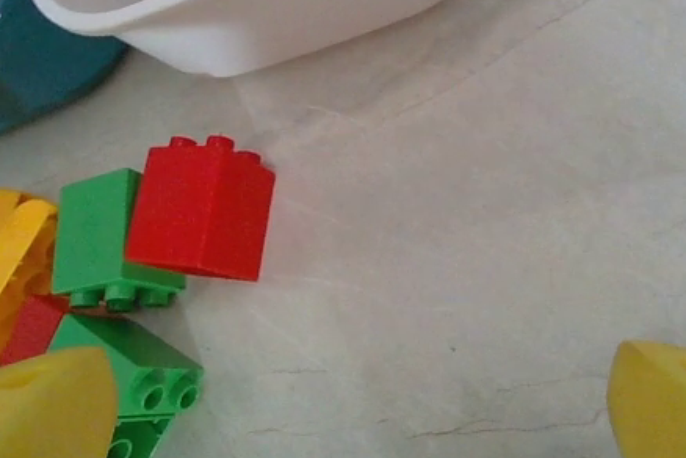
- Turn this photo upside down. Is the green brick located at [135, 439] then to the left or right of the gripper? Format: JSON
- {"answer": "right"}
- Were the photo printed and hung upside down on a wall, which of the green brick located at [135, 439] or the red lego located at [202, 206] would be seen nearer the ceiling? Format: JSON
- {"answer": "the green brick"}
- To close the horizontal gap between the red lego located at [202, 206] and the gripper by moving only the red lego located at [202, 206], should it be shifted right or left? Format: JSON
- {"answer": "right"}
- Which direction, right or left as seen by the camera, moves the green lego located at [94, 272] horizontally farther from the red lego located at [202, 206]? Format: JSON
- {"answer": "left"}
